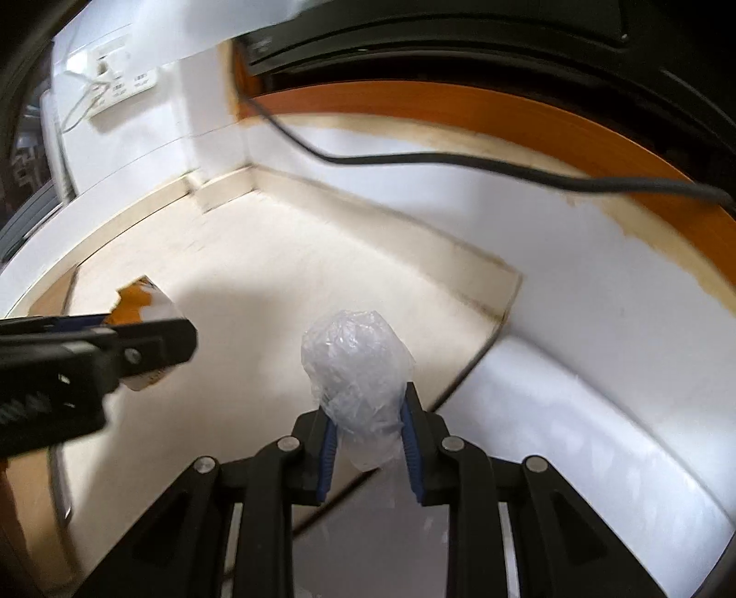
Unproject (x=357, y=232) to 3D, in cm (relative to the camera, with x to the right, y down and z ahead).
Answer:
(-1.1, -7.7, 25.3)

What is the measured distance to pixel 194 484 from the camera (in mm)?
54

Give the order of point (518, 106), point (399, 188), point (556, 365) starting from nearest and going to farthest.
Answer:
point (518, 106), point (556, 365), point (399, 188)

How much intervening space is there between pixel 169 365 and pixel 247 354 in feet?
0.275

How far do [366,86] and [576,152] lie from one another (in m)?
0.140

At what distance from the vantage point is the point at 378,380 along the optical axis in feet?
0.333

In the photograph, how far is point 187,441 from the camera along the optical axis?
129 millimetres

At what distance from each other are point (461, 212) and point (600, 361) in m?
0.131

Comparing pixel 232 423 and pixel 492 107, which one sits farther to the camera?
pixel 232 423

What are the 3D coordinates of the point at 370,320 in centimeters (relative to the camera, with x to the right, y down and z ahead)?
(0.1, 0.2, 11.9)

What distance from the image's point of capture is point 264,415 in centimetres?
14.4

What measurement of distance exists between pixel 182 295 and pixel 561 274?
292 mm

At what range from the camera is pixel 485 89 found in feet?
0.321

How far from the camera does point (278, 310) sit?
0.199 m

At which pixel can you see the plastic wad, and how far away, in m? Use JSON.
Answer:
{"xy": [356, 367], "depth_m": 0.103}

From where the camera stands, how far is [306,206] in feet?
0.970

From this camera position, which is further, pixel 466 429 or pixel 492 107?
pixel 466 429

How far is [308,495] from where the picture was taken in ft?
0.204
